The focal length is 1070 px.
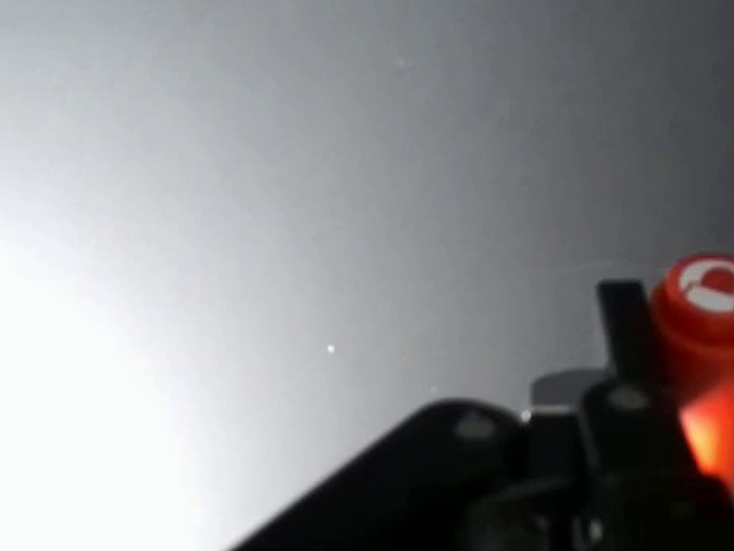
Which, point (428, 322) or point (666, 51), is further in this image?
point (428, 322)

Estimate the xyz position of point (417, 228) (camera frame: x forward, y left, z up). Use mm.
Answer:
(209, -10, 9)

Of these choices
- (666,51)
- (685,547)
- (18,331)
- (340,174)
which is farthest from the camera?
(18,331)

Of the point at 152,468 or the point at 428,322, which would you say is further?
the point at 152,468

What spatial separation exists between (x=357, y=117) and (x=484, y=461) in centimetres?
10.2

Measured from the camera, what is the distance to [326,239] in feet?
0.701

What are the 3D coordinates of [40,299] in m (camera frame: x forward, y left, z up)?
(0.231, 0.066, -0.005)

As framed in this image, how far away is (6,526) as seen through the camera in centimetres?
25.6

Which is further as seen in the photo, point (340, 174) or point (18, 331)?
point (18, 331)

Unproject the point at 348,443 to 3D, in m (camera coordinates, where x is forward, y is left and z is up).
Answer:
(0.232, 0.003, -0.036)

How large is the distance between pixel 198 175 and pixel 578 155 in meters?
0.074

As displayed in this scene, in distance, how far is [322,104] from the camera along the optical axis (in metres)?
0.203

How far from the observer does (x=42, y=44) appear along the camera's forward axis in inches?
8.21

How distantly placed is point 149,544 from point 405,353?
3.05 inches

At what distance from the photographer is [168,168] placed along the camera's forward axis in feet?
0.702

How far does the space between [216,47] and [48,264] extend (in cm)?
5.9

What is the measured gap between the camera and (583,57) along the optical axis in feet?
0.623

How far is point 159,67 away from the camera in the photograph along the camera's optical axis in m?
0.206

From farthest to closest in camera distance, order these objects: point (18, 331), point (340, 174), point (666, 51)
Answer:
point (18, 331) > point (340, 174) > point (666, 51)

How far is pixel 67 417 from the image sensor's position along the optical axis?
0.241 m

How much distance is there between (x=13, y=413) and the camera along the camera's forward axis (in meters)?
0.243

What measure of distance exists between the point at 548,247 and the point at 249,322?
63 mm

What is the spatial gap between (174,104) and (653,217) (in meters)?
0.094
